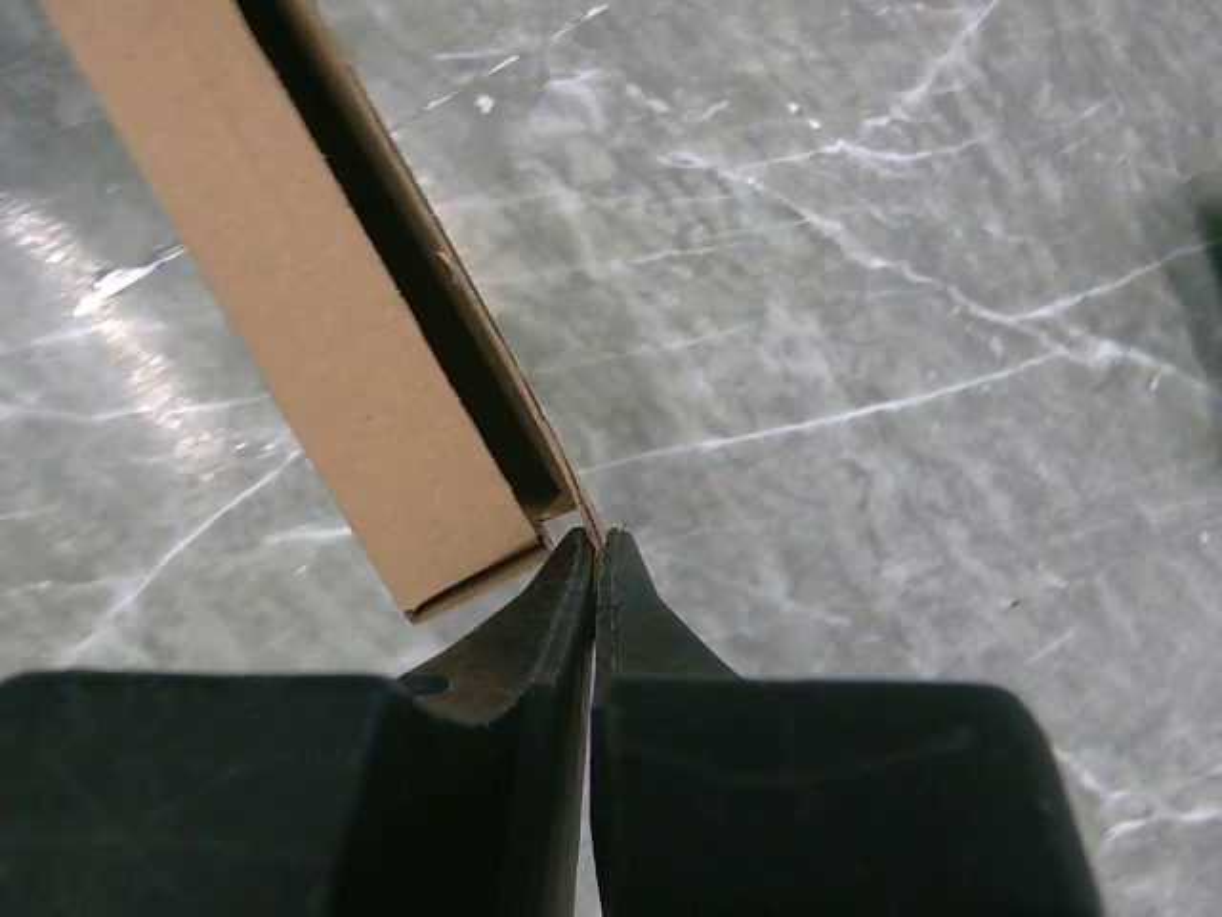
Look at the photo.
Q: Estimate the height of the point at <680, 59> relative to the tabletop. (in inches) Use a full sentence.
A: Relative to the tabletop, the height of the point at <680, 59> is 0.0 inches.
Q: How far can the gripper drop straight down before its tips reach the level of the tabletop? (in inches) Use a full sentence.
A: To bring its tips level with the tabletop, the hand must descend 5.2 inches.
